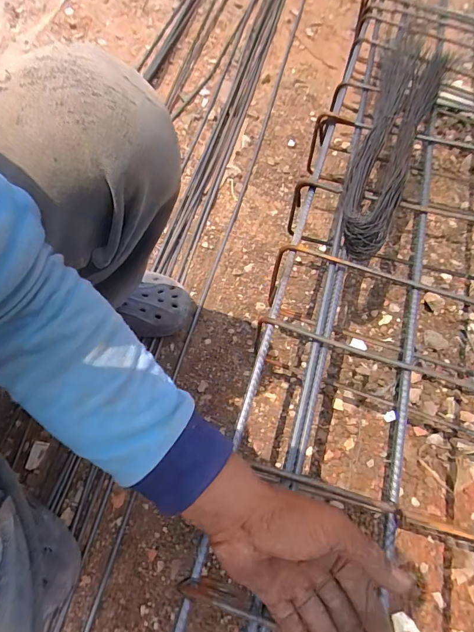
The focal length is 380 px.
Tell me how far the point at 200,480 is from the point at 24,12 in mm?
1302

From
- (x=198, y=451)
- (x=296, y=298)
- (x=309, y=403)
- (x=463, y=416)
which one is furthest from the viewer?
(x=296, y=298)

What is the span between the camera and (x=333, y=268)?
48.8cm

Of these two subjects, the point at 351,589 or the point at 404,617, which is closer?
the point at 351,589

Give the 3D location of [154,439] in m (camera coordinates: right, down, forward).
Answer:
(-0.056, 0.084, 0.259)

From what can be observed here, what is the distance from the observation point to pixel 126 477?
0.876ft

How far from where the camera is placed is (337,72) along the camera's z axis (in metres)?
0.97

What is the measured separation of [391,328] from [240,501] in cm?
44.8

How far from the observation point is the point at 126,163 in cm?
23.5

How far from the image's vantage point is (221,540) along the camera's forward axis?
0.902 feet

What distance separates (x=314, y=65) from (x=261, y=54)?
0.15 meters

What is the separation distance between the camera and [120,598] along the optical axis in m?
0.48

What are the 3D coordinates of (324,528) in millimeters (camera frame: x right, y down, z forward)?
(60, 147, 266)

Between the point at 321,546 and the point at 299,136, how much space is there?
2.676ft

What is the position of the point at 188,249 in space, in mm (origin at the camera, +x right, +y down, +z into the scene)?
(-90, -122, 703)

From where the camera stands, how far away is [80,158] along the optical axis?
22.7 centimetres

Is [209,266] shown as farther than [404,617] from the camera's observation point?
Yes

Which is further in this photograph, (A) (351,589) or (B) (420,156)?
(B) (420,156)

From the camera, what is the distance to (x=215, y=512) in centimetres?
27.4

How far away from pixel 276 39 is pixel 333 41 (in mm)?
167

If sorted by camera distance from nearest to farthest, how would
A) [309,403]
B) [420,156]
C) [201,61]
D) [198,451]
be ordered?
[198,451] < [309,403] < [420,156] < [201,61]

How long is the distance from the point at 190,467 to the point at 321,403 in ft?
1.15

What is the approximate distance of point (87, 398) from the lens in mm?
249
